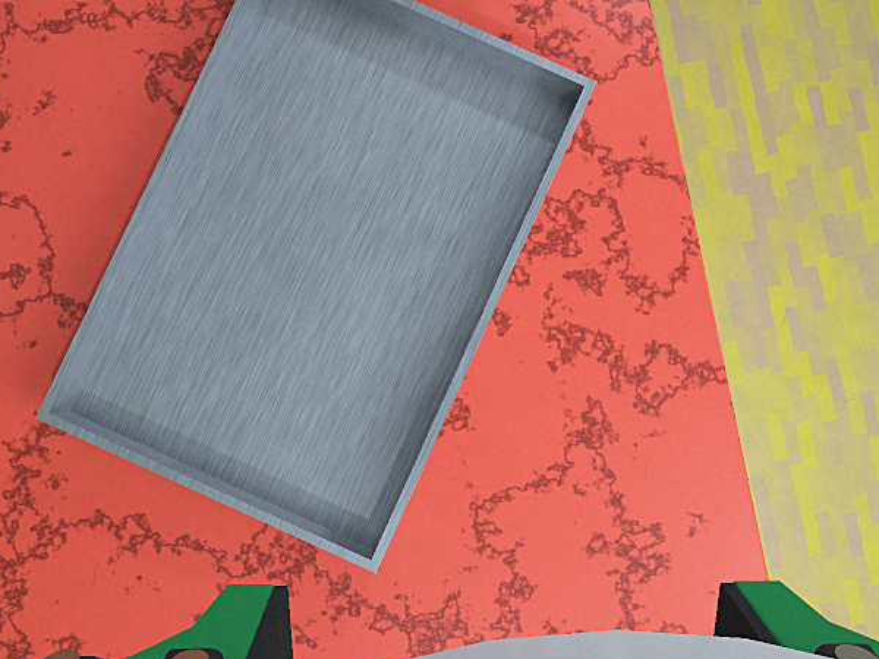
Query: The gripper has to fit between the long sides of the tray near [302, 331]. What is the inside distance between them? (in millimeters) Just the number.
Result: 163
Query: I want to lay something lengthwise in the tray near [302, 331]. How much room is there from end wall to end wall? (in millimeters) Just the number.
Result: 242
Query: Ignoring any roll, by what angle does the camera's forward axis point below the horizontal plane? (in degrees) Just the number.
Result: 85
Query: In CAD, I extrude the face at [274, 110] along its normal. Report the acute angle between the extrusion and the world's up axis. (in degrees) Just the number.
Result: 0
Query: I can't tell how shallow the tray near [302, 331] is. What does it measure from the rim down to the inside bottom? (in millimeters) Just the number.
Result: 18
